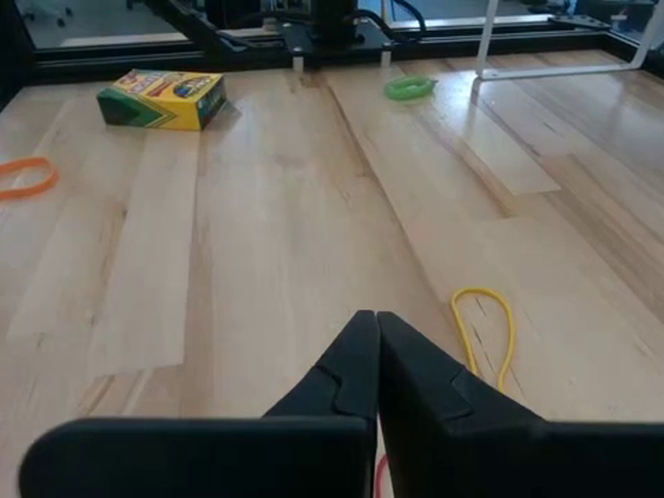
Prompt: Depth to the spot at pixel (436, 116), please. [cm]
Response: It's about 43.5 cm away.

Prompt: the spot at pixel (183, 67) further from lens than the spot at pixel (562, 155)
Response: yes

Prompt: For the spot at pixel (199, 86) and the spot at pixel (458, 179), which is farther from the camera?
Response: The spot at pixel (199, 86) is farther.

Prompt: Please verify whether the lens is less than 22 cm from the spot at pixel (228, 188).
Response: no

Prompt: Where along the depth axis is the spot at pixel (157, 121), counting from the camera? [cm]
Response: About 41.3 cm.

